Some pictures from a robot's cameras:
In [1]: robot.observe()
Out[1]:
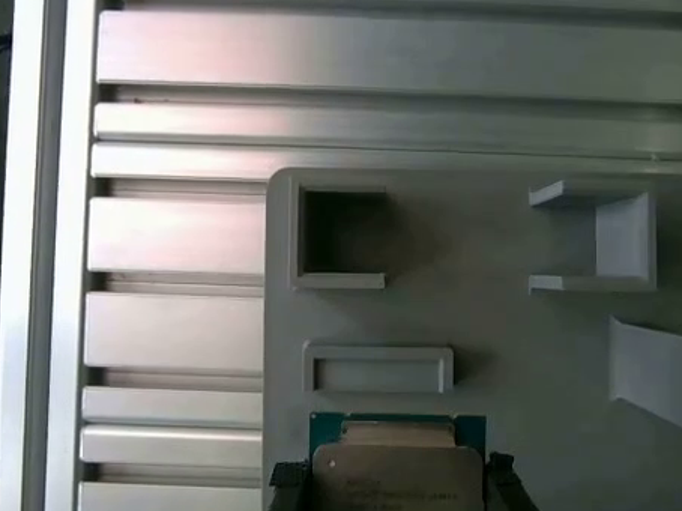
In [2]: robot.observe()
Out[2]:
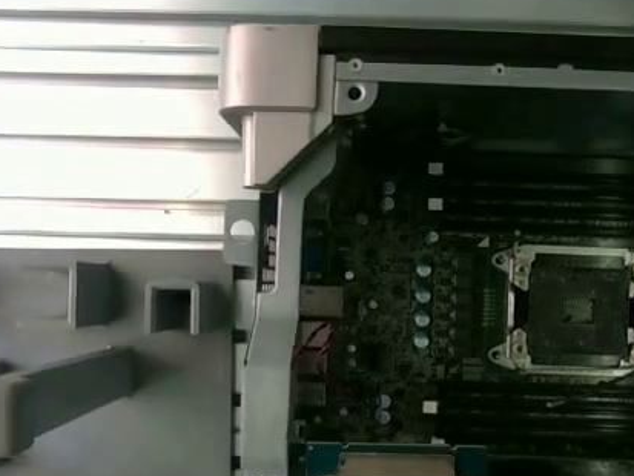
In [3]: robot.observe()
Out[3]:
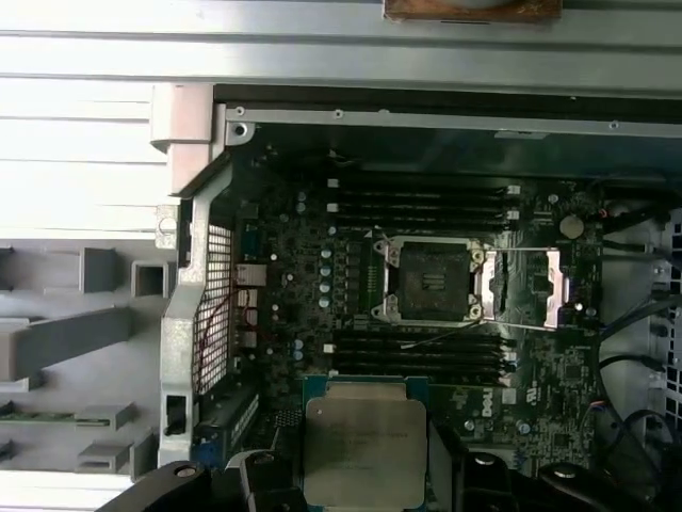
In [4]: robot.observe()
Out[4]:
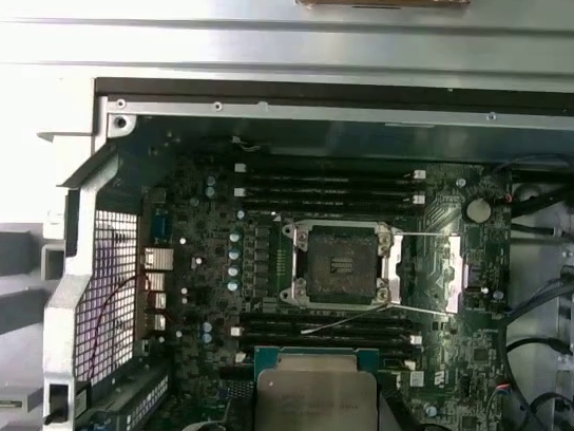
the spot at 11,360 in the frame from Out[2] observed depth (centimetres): 38.6
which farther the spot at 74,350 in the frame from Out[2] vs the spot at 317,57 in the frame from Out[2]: spot at 74,350 in the frame from Out[2]
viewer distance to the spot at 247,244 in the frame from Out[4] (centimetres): 35.7
